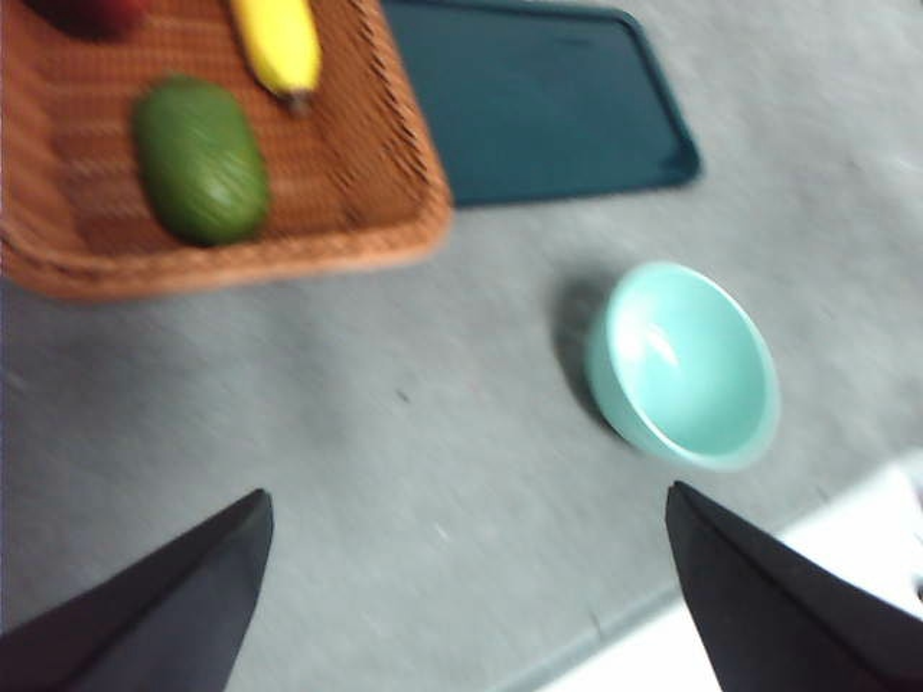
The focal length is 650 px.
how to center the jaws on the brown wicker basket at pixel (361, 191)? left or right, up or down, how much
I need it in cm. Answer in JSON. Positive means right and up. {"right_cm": -6.1, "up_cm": 2.6}
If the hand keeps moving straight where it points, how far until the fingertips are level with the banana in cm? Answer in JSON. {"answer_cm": 26.6}
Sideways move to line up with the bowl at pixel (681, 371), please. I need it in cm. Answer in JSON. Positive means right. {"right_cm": 13.8}
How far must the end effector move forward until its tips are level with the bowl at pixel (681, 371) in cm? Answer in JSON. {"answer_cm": 29.9}
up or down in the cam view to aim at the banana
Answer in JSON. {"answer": "up"}
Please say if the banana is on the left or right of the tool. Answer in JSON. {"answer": "left"}
